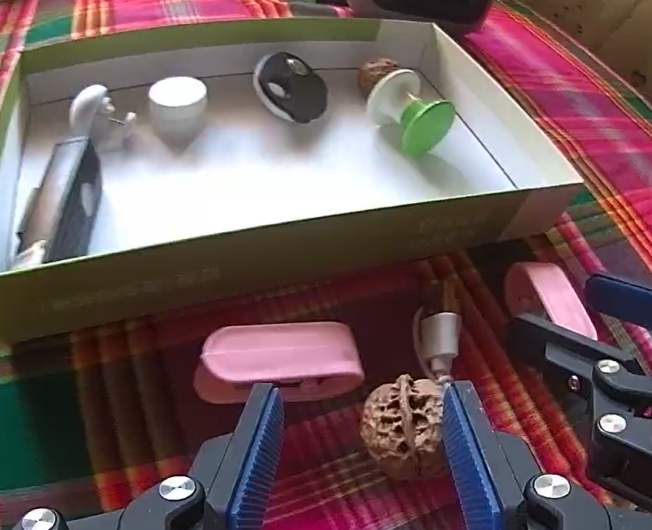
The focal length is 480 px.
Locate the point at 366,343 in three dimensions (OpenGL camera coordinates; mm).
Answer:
(14, -28, -166)

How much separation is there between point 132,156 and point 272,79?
0.075 m

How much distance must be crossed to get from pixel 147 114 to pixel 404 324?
160 mm

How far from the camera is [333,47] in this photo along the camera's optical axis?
258 millimetres

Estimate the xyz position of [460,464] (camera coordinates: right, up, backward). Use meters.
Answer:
(0.028, -0.042, -0.093)

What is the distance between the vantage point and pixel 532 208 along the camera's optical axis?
0.625 feet

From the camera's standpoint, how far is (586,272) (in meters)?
0.209

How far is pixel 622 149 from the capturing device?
29.7cm

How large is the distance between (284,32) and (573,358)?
0.215 meters

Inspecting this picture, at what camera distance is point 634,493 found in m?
0.092

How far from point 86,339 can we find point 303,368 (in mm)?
77

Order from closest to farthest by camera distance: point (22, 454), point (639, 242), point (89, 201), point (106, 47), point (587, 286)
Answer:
point (22, 454) → point (89, 201) → point (587, 286) → point (106, 47) → point (639, 242)

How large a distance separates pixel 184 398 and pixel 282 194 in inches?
3.79

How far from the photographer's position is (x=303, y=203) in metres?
0.201

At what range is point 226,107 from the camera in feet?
0.763

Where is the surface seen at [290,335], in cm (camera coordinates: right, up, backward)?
(-1.0, -2.0, -13.8)

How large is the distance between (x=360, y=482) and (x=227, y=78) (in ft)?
0.695

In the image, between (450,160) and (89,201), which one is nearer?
(89,201)

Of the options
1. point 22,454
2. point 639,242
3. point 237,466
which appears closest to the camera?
point 237,466

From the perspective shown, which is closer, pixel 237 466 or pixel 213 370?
pixel 237 466

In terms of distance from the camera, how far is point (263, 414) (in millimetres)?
105

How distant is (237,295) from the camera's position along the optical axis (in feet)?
0.543

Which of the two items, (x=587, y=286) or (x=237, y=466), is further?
(x=587, y=286)
